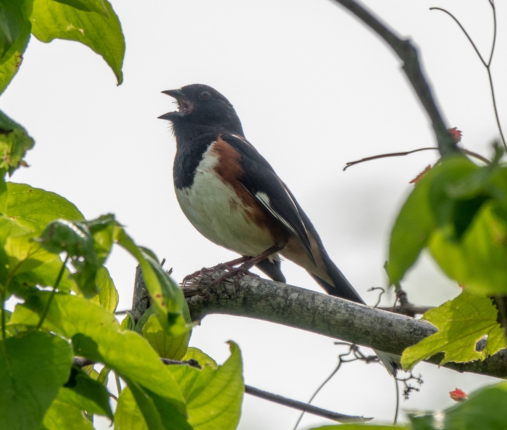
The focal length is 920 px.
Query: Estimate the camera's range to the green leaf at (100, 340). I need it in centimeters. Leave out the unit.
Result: 54.6
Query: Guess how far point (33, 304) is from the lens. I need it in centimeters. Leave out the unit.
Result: 55.3
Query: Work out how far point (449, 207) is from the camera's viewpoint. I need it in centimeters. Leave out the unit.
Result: 46.9
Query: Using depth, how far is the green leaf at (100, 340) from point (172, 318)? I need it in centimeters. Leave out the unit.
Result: 5.4
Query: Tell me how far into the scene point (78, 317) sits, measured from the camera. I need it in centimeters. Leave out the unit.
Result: 55.1
